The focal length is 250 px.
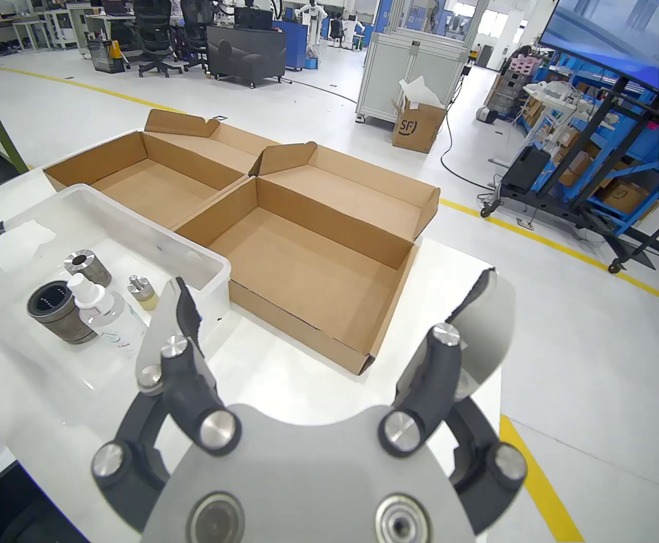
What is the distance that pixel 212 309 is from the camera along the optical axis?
0.292 metres

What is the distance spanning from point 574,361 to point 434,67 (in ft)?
7.616

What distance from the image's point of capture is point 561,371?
972 mm

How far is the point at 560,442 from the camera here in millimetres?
783

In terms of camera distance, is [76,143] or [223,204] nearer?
[223,204]

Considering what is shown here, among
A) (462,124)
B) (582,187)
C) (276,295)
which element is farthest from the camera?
(462,124)

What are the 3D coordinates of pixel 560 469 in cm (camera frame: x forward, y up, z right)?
(72.4, -72.5, 83.1)

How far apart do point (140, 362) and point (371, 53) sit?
2.794 meters

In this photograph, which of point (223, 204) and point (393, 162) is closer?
point (223, 204)

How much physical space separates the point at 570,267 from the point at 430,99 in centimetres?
162.0

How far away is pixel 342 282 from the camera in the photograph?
1.334 feet

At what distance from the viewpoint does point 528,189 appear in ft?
5.508

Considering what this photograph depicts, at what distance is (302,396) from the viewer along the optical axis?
29.1 cm

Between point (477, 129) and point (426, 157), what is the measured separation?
4.855 feet

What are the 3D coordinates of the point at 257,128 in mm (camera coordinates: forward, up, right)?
(2155, 1160, -558)

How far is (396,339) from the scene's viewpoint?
1.166 ft

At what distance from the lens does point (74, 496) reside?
0.203 meters

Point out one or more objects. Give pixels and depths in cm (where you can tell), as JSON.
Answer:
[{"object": "clear bin", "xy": [155, 234]}, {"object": "small brass stud", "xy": [139, 292], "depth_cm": 31.1}, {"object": "steel sleeve", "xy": [87, 268], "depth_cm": 31.8}, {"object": "white bottle", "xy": [100, 313], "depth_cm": 22.8}, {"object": "dark bearing", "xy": [57, 311], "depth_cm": 25.4}]
